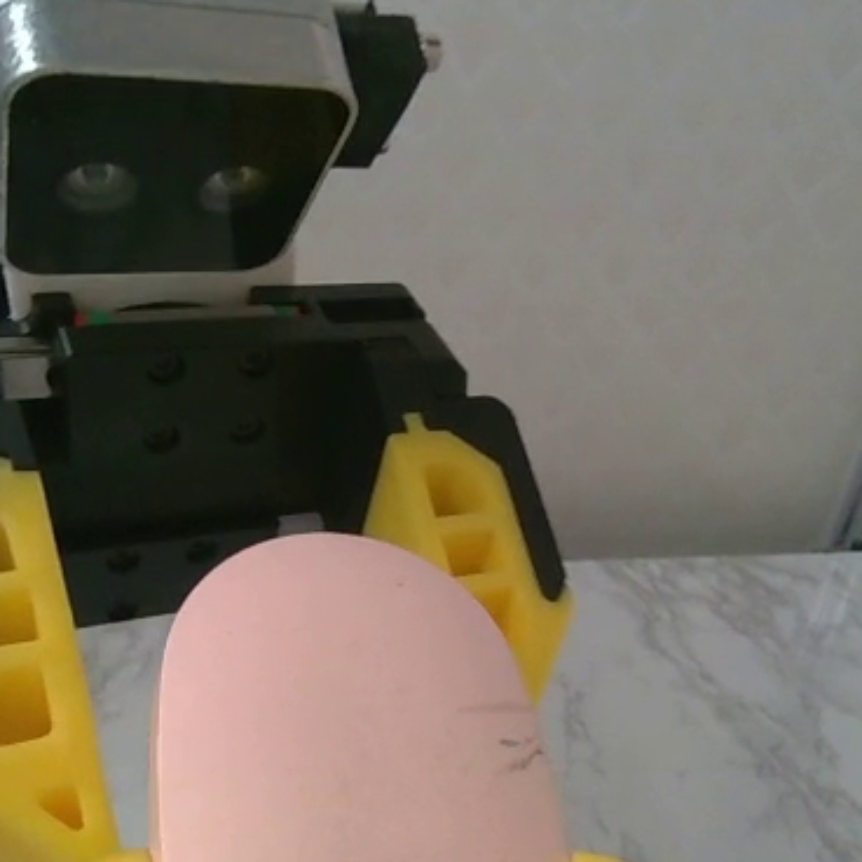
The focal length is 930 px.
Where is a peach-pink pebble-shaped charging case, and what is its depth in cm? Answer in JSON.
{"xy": [361, 846], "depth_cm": 8.5}
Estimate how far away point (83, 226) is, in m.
0.124
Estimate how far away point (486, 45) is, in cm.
60.2
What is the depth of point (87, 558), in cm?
17.3
